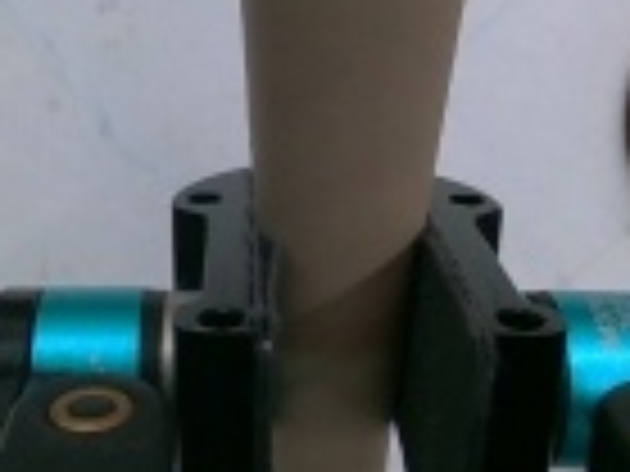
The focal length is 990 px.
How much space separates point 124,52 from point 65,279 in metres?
0.055

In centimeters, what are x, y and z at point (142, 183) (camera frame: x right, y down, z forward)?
(-4.0, -1.2, 22.6)

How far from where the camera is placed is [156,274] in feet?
0.733

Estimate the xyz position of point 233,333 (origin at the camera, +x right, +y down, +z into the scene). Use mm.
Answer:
(-6, 7, 74)

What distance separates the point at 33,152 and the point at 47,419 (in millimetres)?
167

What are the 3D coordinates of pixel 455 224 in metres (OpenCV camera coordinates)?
(0.013, -0.001, 0.091)

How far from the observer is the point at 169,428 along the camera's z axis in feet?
0.223

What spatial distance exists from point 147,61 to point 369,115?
16.5 centimetres

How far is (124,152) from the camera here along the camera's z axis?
22.6cm

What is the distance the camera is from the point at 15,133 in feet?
0.735

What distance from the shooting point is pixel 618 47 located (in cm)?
23.7

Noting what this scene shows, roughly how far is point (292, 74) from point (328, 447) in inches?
2.06

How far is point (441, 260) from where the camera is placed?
0.281ft

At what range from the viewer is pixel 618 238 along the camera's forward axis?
0.233 m

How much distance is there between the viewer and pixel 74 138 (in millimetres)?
225

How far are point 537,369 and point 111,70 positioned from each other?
171mm

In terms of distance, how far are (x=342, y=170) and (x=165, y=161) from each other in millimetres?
155

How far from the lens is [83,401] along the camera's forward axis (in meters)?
0.070
